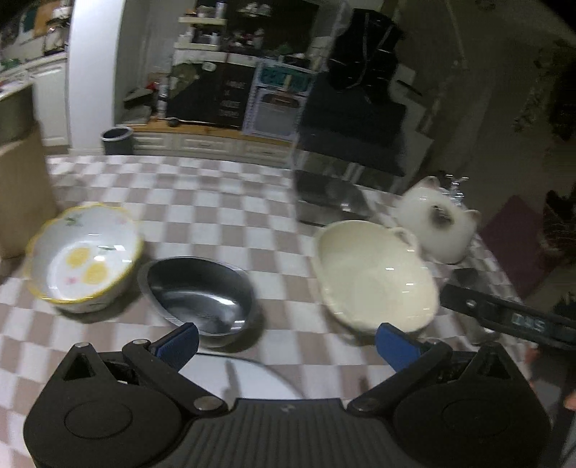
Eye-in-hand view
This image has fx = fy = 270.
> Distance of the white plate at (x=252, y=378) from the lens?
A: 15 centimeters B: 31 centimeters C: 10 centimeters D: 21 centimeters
D
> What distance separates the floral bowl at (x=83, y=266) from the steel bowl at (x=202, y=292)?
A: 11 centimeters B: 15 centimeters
B
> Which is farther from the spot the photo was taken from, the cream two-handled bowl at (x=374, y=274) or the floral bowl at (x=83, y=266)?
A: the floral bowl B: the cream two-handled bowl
B
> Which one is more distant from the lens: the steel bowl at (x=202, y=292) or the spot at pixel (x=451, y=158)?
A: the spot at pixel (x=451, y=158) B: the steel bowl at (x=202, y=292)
A
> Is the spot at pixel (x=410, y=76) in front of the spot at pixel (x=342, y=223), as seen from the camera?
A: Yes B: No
B
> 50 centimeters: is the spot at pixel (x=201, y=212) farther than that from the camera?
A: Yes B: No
B
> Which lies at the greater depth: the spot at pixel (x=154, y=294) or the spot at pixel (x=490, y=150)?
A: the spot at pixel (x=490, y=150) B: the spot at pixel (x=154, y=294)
A
